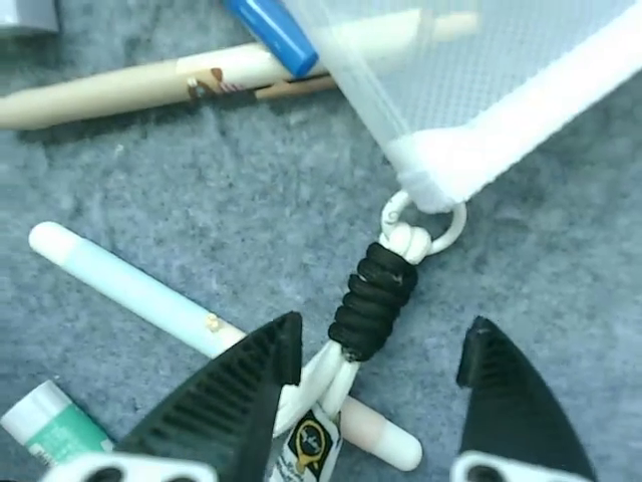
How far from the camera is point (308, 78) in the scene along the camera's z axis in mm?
123

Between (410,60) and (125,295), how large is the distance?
0.11 metres

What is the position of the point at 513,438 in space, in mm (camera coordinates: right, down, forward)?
(32, 35, 82)

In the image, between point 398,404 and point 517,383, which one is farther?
point 398,404

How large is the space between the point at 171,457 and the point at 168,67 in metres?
0.10

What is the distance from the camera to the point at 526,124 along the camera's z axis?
0.09 m

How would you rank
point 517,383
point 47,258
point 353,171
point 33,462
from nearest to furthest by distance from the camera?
point 517,383
point 353,171
point 47,258
point 33,462

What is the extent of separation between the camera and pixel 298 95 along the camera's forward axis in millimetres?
125

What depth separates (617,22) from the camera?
10.5cm

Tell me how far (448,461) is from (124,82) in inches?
5.92

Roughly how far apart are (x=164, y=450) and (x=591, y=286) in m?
0.11

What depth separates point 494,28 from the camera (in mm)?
111

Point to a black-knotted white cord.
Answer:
(376,291)

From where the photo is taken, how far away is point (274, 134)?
0.13 metres

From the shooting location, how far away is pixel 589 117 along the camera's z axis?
0.376ft

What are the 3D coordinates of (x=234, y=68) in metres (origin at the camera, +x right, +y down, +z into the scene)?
(-0.027, -0.046, 0.121)

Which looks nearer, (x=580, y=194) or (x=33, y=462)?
(x=580, y=194)

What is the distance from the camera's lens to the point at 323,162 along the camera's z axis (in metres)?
0.13
